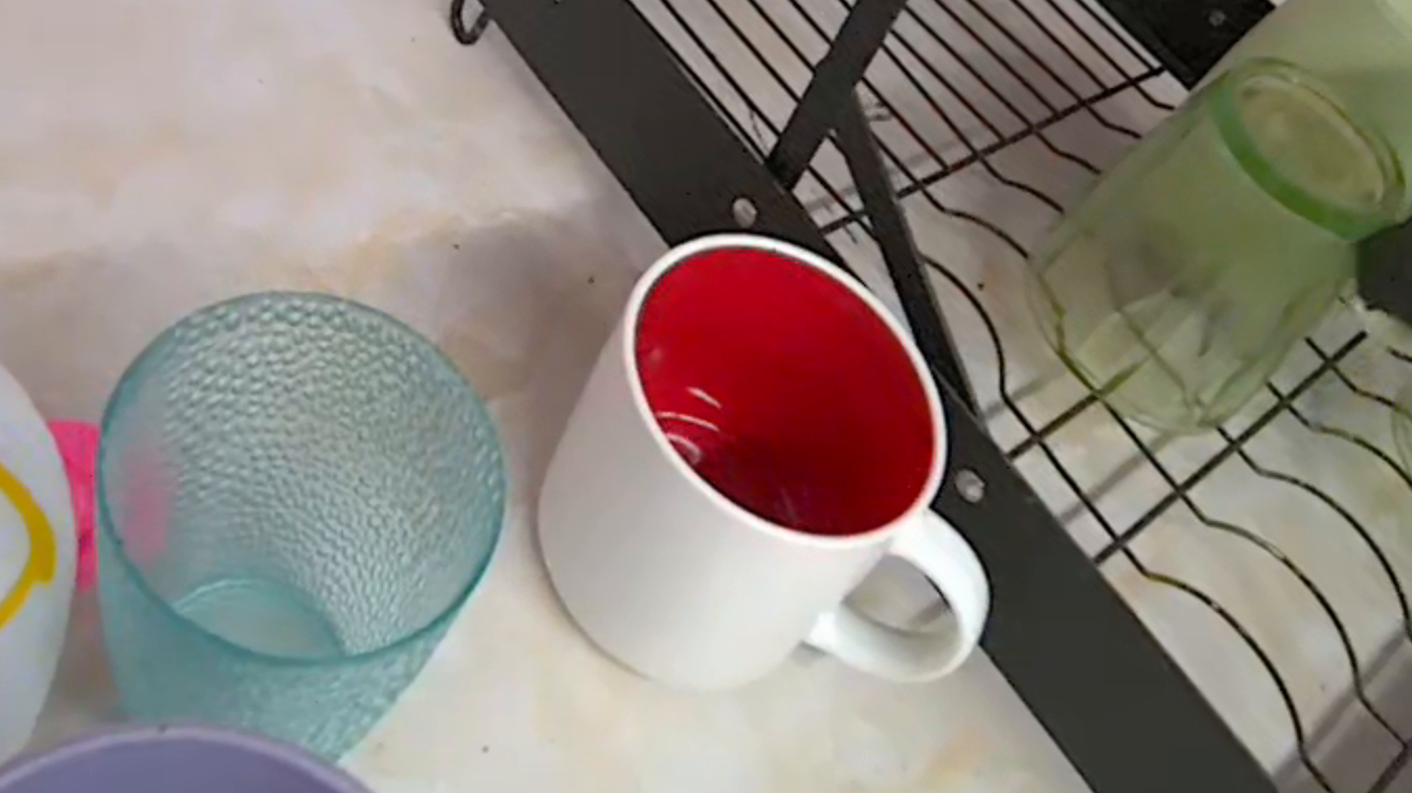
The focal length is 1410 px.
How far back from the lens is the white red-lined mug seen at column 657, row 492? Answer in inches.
12.8 inches

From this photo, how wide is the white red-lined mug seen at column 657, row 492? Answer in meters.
0.098 meters

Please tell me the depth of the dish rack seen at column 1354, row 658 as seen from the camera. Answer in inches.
17.7 inches

